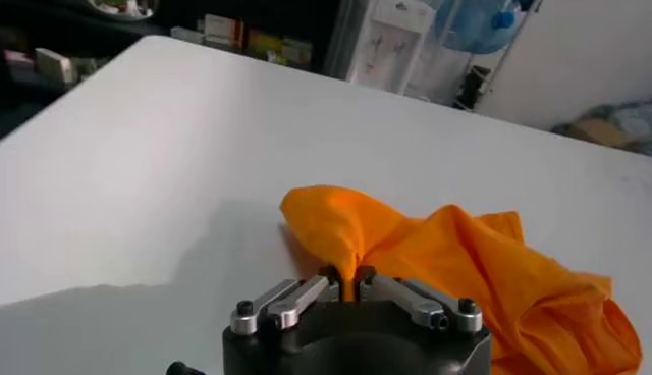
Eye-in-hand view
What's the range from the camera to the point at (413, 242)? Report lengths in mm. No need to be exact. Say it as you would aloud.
two hundred seventy-five millimetres
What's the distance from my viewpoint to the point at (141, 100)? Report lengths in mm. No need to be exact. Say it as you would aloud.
three hundred seventy-nine millimetres
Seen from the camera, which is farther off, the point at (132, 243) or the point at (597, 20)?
the point at (597, 20)
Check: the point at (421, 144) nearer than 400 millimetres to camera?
no
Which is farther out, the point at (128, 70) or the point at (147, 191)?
the point at (128, 70)
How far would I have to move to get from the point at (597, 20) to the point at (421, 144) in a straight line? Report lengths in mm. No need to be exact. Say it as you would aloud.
two thousand sixty-one millimetres
